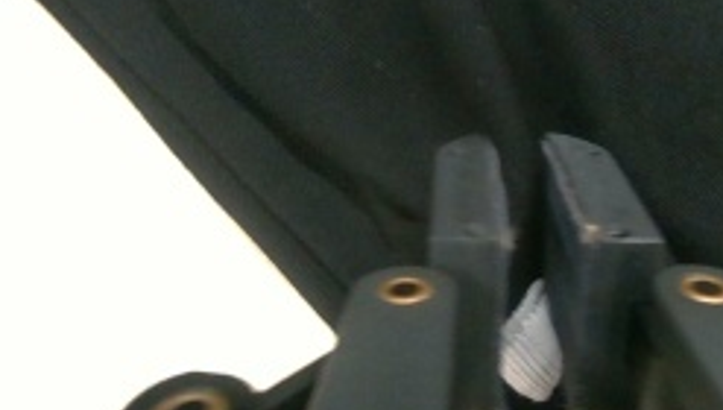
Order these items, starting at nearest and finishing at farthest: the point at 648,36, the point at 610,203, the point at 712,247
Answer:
the point at 610,203 < the point at 712,247 < the point at 648,36

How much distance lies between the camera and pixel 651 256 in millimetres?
74

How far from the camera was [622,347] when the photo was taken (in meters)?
0.078

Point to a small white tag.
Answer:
(528,352)

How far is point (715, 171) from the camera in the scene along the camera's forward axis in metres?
0.122

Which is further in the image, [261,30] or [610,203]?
[261,30]

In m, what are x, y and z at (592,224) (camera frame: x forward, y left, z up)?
(0.077, -0.029, -0.002)

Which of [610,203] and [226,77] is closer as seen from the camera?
[610,203]

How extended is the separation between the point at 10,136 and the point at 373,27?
0.091 metres

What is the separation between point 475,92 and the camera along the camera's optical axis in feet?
0.458

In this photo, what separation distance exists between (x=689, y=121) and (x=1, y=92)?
164mm

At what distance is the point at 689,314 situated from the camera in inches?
2.51

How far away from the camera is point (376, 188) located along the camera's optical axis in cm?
13.0

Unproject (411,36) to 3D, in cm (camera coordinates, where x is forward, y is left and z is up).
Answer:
(14.9, -1.2, 4.0)

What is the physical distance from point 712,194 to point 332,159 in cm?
7.8

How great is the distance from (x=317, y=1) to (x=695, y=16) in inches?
3.58

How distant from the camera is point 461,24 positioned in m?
0.142

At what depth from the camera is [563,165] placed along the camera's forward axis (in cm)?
9.7
